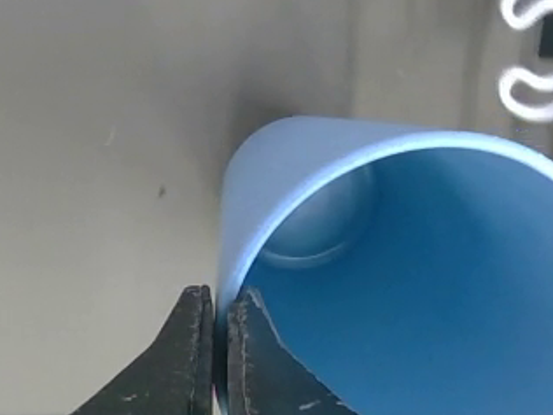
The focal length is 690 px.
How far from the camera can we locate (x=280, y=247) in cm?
27.1

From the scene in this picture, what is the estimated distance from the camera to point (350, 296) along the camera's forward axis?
23.7 centimetres

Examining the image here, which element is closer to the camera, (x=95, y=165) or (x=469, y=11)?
(x=95, y=165)

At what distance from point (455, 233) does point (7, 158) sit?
153mm

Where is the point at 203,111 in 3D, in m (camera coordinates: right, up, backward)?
(-0.028, 0.037, -0.261)

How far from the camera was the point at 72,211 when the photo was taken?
250mm

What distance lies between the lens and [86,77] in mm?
241

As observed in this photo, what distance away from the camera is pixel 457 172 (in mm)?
195

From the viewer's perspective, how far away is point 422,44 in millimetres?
292

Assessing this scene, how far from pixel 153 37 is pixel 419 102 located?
0.119m

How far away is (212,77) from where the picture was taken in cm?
25.9

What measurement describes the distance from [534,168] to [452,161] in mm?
61

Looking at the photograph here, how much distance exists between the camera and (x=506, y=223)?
0.578 feet

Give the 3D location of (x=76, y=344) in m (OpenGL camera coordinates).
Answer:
(-0.079, -0.054, -0.263)

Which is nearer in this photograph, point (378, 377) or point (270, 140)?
point (378, 377)

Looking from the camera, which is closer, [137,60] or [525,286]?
[525,286]

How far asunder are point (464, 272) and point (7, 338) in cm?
16.7
